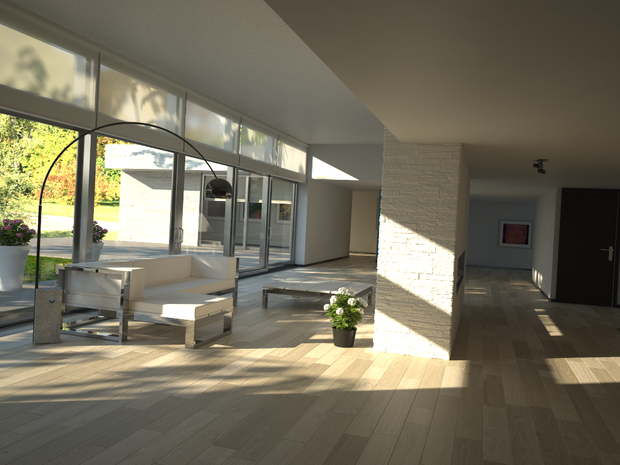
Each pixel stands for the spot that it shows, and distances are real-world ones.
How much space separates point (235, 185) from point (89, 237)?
3813 mm

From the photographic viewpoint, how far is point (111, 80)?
6322 millimetres

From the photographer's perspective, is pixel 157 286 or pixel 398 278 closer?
pixel 398 278

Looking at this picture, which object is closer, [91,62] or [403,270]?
[403,270]

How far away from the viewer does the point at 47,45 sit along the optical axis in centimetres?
538

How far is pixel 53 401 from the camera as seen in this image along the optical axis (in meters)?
3.31

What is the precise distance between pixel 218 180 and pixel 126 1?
1.79 metres

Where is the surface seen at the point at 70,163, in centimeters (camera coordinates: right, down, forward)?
(-267, -69, 598)

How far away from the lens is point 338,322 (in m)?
5.06

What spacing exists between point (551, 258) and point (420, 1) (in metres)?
8.54

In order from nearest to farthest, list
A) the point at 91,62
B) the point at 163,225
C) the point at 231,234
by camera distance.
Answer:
the point at 91,62, the point at 163,225, the point at 231,234

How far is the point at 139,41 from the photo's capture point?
5878 mm

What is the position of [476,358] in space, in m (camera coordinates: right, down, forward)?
(1.53, 1.22, 4.96)

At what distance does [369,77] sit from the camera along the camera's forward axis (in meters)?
2.78

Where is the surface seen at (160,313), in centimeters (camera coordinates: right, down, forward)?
(-136, 79, 486)

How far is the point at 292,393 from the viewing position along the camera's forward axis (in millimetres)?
3686

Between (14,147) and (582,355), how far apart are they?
595cm

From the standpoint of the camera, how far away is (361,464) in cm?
267

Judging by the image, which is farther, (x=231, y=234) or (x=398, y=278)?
(x=231, y=234)

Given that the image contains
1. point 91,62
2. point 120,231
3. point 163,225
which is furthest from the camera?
point 163,225

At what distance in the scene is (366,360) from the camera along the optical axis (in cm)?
467

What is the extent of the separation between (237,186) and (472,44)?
307 inches

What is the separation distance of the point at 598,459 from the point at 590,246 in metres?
6.95
